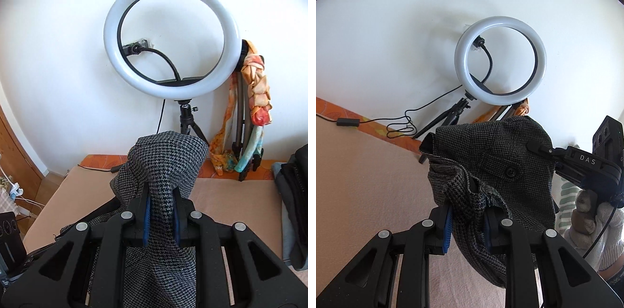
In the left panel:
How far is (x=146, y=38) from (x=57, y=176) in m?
1.61

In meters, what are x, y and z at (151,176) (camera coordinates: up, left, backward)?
(-0.017, 0.002, -0.108)

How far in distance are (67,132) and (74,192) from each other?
337 millimetres

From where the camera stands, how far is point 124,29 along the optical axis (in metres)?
0.25

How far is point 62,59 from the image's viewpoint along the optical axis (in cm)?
36.1

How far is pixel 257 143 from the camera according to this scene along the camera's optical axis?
22.4 centimetres

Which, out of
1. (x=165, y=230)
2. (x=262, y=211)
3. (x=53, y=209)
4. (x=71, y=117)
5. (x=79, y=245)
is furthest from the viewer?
(x=71, y=117)

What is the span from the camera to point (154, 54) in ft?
0.92

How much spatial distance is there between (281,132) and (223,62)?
0.26 m

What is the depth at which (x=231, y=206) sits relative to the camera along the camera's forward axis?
0.28 meters

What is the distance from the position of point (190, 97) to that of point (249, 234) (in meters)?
0.25

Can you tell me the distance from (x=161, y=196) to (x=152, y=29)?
13.01 inches

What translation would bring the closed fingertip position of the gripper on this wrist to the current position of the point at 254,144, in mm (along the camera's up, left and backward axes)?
(50, -179, -96)

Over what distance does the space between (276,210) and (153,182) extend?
1.043 ft

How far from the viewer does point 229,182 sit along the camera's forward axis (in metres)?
0.34

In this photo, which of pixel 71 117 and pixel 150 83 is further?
pixel 71 117

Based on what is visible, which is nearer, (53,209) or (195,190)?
(195,190)

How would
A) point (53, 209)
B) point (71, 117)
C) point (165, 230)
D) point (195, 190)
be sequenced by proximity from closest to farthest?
1. point (165, 230)
2. point (195, 190)
3. point (53, 209)
4. point (71, 117)

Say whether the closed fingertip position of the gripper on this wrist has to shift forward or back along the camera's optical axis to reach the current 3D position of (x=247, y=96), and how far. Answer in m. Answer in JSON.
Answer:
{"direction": "forward", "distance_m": 0.069}

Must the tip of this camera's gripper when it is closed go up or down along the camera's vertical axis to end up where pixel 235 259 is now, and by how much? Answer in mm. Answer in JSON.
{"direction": "down", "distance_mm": 18}

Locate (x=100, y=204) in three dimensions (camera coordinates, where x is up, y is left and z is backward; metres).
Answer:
(-0.155, 0.165, -0.412)

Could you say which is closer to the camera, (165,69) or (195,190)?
(165,69)

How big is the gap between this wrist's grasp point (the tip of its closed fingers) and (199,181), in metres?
0.27

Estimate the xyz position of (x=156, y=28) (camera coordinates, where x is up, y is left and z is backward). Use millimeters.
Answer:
(270, -3, -231)

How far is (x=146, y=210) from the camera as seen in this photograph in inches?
3.35

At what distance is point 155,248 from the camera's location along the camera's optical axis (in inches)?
3.33

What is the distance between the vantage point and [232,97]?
247 mm
